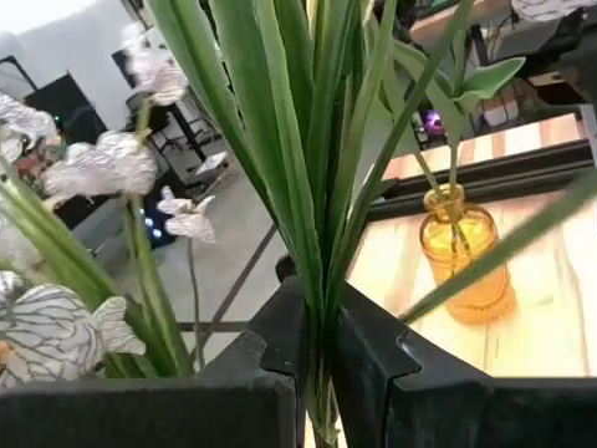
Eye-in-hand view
> Which is the far one, the point at column 271, row 310 or the point at column 202, row 271?
the point at column 202, row 271
> What depth would a depth sensor at the camera report for the point at column 442, row 228?
approximately 350 mm
> When you look at this photo, can you tell me which of the two, the point at column 504, row 218 or the point at column 432, row 219, is positioned farther away from the camera that took it?
the point at column 504, row 218
> How distant is the point at column 255, row 332 from the point at column 202, row 271?
approximately 2844 mm
> Find the distance between the point at column 311, row 330 and the camera.
approximately 84 mm
> Measure the point at column 432, row 219 to the point at column 442, row 228, straight line.
approximately 13 mm
> How far from the camera would you say the point at column 255, row 332 is?
approximately 73 mm
> Kindly provide the distance between the point at column 504, row 218 and the point at column 271, row 310.
approximately 468 mm
